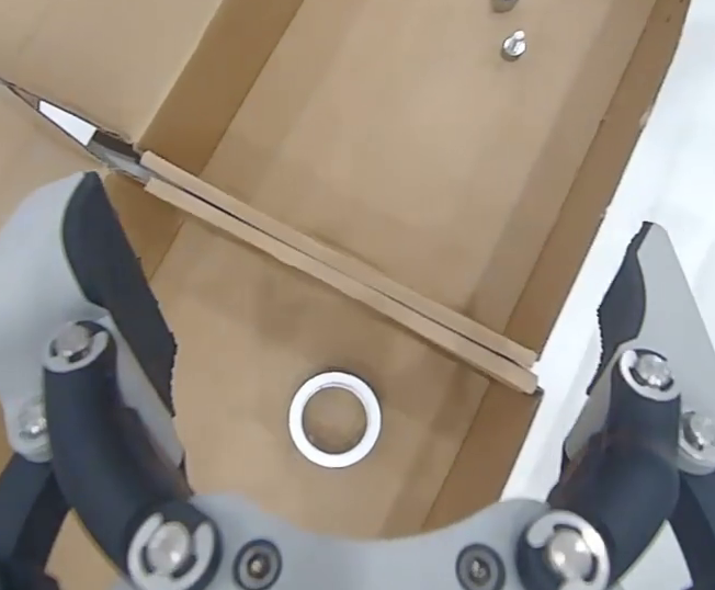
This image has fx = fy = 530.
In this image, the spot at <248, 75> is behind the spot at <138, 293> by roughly 19.5 cm.
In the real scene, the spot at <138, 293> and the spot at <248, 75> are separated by 23.6 cm, point to point.
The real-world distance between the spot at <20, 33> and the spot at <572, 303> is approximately 42.1 cm.
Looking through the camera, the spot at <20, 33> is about 35.0 cm away.
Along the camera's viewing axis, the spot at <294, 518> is 31.1 cm out.
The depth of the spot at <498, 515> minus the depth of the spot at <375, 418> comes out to -22.6 cm.
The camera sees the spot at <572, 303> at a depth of 30.9 cm.
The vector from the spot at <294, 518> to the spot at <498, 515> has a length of 26.4 cm.
